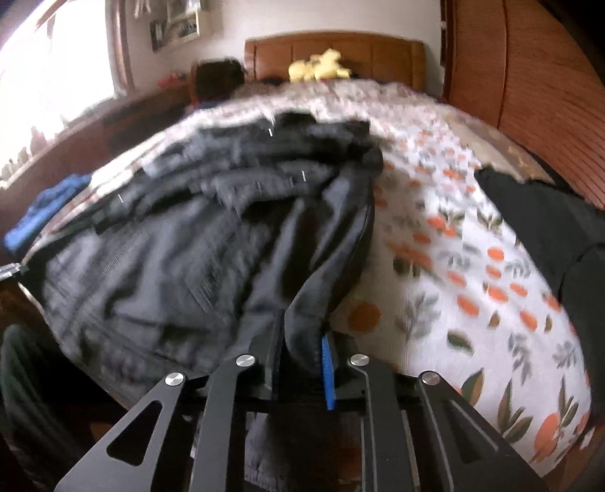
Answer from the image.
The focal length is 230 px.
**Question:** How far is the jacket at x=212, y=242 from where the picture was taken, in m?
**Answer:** About 0.188 m.

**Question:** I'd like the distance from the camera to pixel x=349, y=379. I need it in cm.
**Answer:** About 7.1 cm.

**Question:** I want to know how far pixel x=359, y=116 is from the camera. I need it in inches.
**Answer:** About 24.7 in.

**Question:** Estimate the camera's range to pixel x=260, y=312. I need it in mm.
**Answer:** About 141 mm.

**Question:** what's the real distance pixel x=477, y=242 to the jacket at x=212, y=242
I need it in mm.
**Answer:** About 265 mm.

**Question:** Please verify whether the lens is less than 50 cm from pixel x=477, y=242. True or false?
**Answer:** True.

